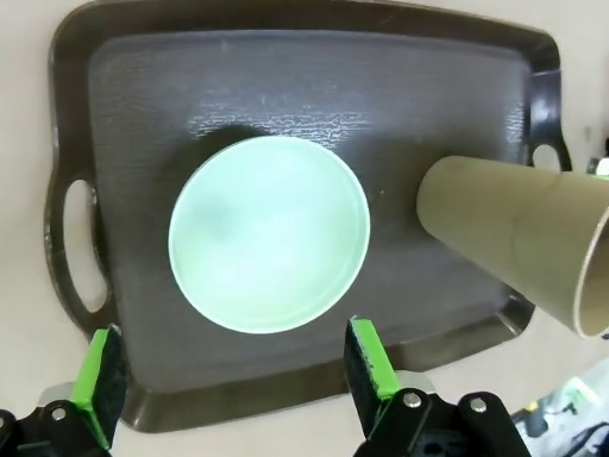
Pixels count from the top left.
The horizontal direction the tan tumbler must move in the image to reach the dark tray at (163,80) is left.
The move from the dark tray at (163,80) to the mint green bowl at (269,231) in camera left/right, up/down and forward/back is 64 mm right, 92 mm down and 19 mm forward.
toward the tan tumbler, the camera-relative depth direction for the mint green bowl at (269,231): closer
For the tan tumbler versus the dark tray at (163,80) in the camera frame, the vertical direction is down.
